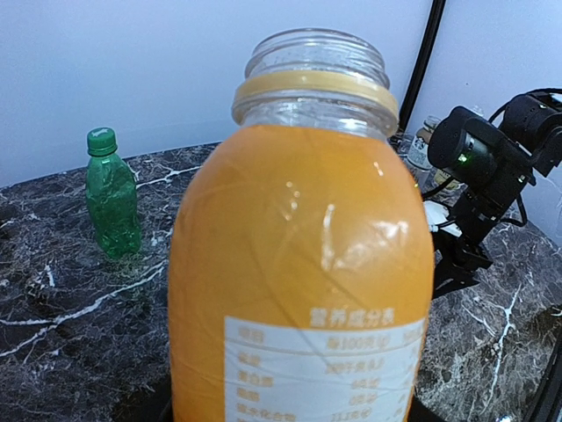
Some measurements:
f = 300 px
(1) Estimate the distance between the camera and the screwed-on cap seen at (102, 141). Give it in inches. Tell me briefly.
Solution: 10 in from the camera.
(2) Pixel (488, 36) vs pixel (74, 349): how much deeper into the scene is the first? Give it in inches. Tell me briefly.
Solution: by 15 in
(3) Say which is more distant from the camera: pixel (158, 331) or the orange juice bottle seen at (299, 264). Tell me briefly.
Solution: The more distant is pixel (158, 331).
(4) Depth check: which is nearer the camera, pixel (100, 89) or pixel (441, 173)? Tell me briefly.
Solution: Pretty sure it's pixel (100, 89).
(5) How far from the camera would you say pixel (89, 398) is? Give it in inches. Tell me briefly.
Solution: Approximately 8 in.
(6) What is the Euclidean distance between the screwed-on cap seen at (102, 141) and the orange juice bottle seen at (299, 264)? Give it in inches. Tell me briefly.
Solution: About 11 in.
